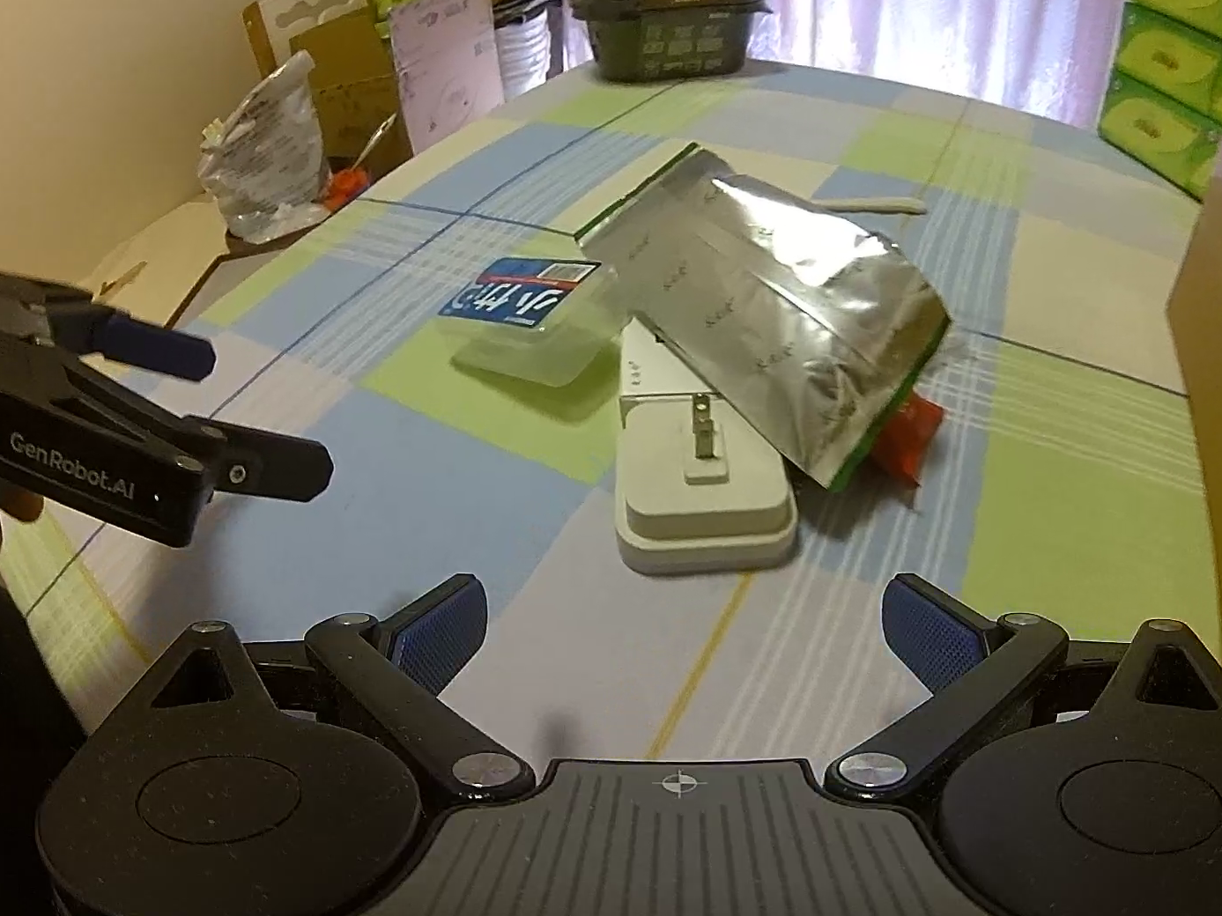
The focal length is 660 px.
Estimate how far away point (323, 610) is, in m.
0.220
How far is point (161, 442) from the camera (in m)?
0.114
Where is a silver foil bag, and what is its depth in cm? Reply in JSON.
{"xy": [800, 311], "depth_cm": 23.0}
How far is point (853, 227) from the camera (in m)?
0.233
